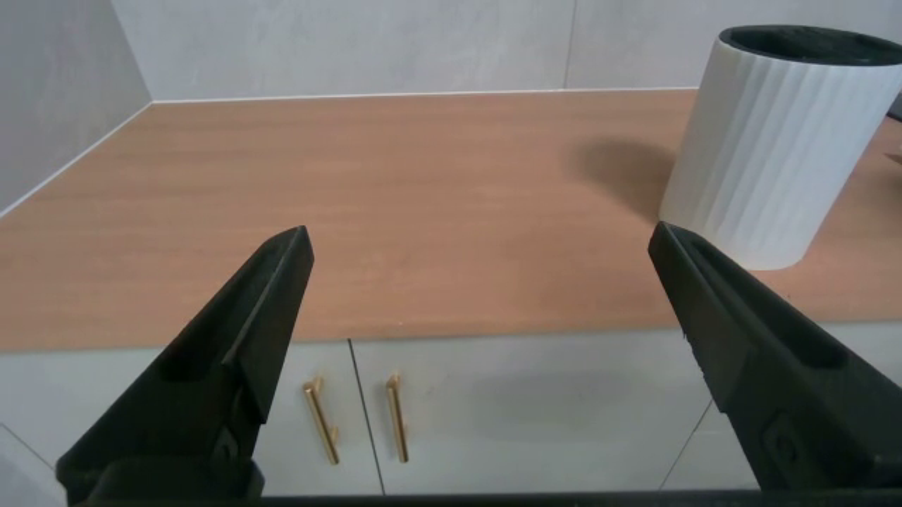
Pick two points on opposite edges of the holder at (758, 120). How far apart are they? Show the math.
Physical size ≈ 14.4 cm
Edges: (700, 87), (850, 172)
Size in pixels = √((850 - 700)² + (172 - 87)²) = 172 px
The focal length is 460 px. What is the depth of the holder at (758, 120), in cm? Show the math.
Distance = focal length · physical size / size in pixels = 460 · 14.4 / 172 = 38.5 cm
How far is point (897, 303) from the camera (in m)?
0.417
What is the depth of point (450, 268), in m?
0.453
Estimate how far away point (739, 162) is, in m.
0.408
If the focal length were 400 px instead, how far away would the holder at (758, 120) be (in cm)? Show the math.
Distance = focal length · physical size / size in pixels = 400 · 14.4 / 172 = 33.5 cm
